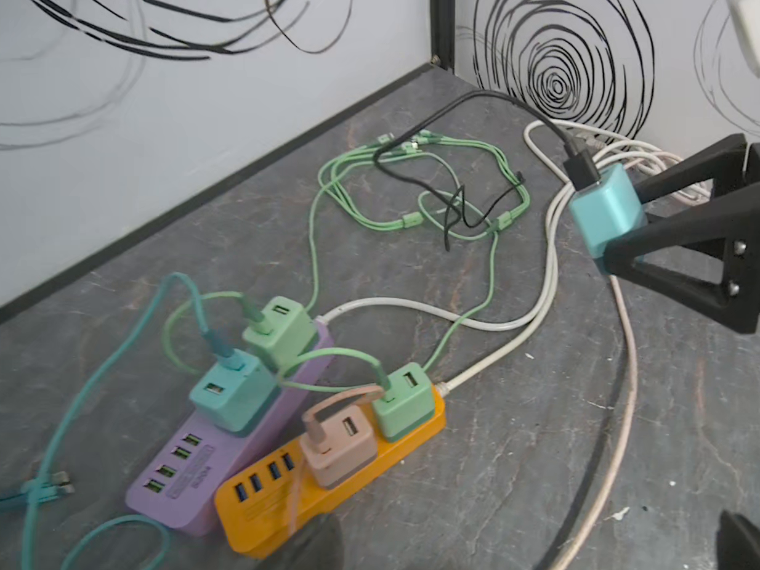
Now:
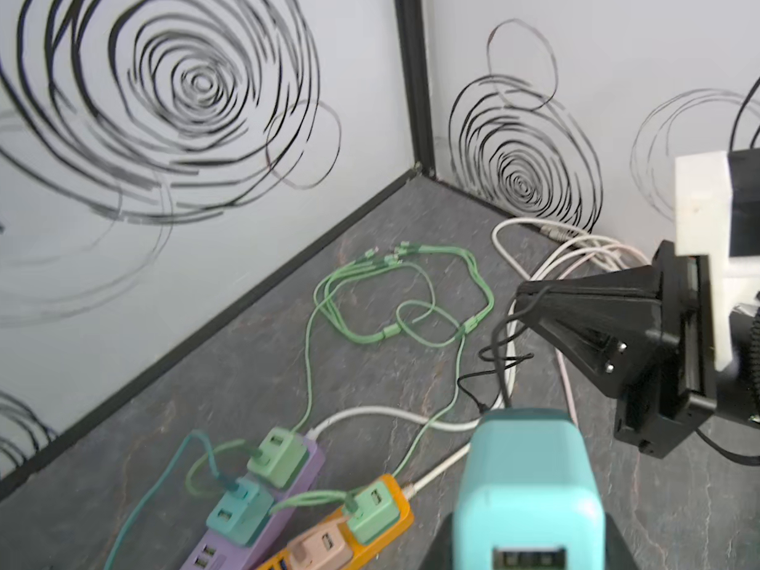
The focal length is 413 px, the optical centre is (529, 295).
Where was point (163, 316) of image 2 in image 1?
[133, 178]
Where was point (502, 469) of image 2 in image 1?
moved
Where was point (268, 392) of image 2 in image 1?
[264, 275]
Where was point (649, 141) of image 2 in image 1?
[722, 18]
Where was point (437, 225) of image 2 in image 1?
[460, 119]
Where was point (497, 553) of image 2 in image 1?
moved
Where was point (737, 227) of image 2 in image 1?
moved
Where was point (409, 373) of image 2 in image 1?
[434, 267]
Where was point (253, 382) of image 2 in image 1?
[246, 263]
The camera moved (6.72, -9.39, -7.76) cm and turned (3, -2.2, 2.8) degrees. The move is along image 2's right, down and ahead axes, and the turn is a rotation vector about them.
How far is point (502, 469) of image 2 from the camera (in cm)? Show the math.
Match in image 1: it moved, so can't triangulate
Depth ≈ 7.5 cm
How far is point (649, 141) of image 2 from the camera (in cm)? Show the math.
Match in image 1: (722, 18)
Lens distortion: small, but non-square pixels can throw off triangulation
Depth ≈ 58.0 cm
